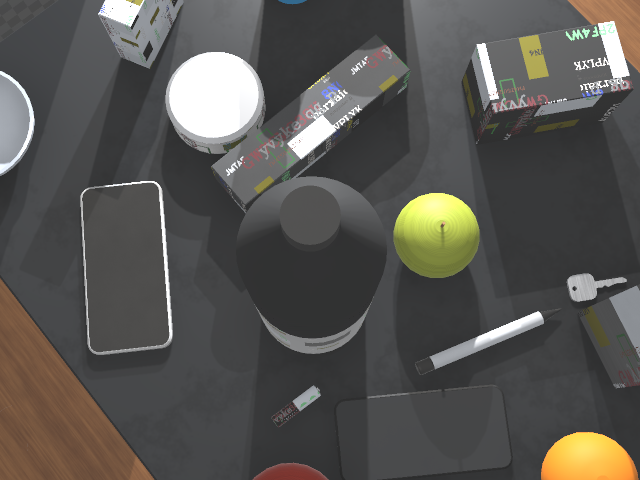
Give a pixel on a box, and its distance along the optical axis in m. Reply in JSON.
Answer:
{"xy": [312, 122], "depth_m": 0.705}

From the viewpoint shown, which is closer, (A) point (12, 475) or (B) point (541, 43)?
(B) point (541, 43)

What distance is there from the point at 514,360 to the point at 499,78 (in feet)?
0.77

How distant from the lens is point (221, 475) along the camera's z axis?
677 millimetres

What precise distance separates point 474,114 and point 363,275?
1.039 feet

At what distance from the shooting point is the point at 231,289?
0.71 m

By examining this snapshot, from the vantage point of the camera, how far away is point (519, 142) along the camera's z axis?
74.1 cm

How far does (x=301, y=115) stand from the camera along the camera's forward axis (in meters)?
0.71

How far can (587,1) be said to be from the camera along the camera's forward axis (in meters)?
1.63

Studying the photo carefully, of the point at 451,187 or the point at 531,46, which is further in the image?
the point at 451,187

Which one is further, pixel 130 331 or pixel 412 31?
pixel 412 31

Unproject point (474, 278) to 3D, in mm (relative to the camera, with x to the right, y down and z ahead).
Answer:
(133, 33, 714)

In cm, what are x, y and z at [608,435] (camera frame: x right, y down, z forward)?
(23.9, 16.2, 68.5)

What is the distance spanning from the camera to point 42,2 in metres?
1.18

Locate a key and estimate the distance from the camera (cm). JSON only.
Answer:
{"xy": [588, 286], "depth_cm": 70.9}

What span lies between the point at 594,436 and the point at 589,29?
0.33 meters

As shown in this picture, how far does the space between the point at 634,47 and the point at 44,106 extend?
48.93 inches

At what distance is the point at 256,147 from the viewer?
2.296 ft

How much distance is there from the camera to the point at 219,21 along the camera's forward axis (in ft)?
2.52
